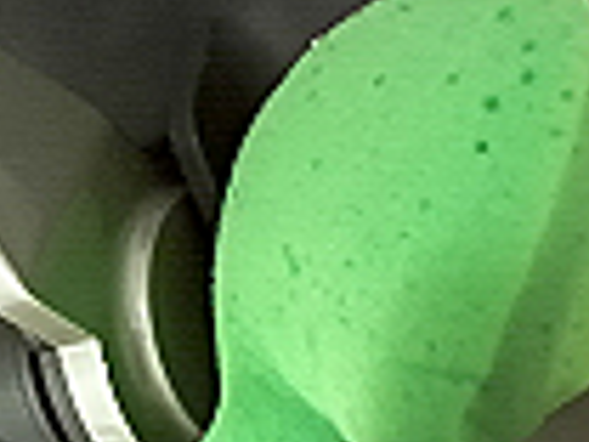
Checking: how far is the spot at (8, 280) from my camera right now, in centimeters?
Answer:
The camera is 13.0 cm from the spot at (8, 280).
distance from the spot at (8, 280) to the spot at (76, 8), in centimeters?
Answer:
It comes to 20.6 cm.
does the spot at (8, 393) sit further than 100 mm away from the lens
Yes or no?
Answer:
Yes
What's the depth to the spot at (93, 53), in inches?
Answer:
Close to 11.0 in.
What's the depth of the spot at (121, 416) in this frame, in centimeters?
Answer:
I'd say 14.6 cm.
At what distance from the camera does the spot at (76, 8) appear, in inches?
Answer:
It's about 11.0 in away.
